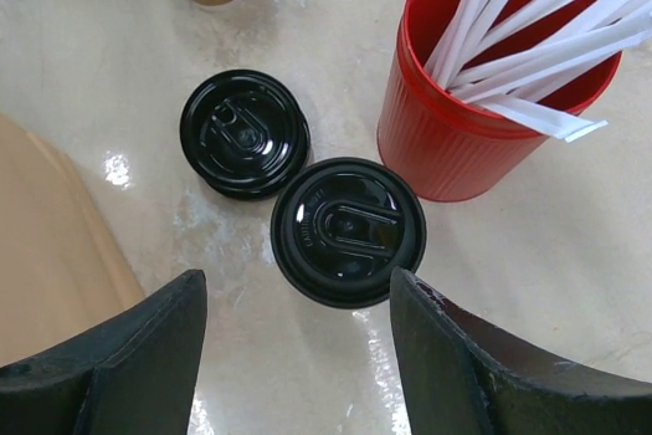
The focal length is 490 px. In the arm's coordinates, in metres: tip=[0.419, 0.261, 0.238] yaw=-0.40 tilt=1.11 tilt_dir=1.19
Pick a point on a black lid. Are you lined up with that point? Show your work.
Black lid: pixel (348, 219)
Where the gripper would land if lowered vertically: (312, 315)
Error right in the image ≈ 0.022 m
Error up in the image ≈ 0.047 m
Image right, in the arm's axes = (cos(yaw), sin(yaw)) = (cos(-0.40), sin(-0.40)) = (0.921, -0.389)
Image up, in the arm's axes = (-sin(yaw), cos(yaw)) = (0.389, 0.921)
Move = error right × image right + error up × image up = 0.022 × (0.921, -0.389) + 0.047 × (0.389, 0.921) = (0.039, 0.035) m
New position = tip + move = (0.419, 0.261) + (0.039, 0.035) = (0.458, 0.296) m
Distance to move = √(0.039² + 0.035²) = 0.052 m
Lined up (within 0.02 m)? 0.052 ≥ 0.02, so no
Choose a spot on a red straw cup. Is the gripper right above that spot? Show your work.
Red straw cup: pixel (453, 148)
Where the gripper would land if lowered vertically: (312, 315)
Error right in the image ≈ 0.082 m
Error up in the image ≈ 0.087 m
Image right, in the arm's axes = (cos(yaw), sin(yaw)) = (cos(-0.40), sin(-0.40)) = (0.921, -0.389)
Image up, in the arm's axes = (-sin(yaw), cos(yaw)) = (0.389, 0.921)
Move = error right × image right + error up × image up = 0.082 × (0.921, -0.389) + 0.087 × (0.389, 0.921) = (0.109, 0.048) m
New position = tip + move = (0.419, 0.261) + (0.109, 0.048) = (0.528, 0.309) m
Distance to move = √(0.109² + 0.048²) = 0.119 m
Lined up (within 0.02 m)? 0.119 ≥ 0.02, so no
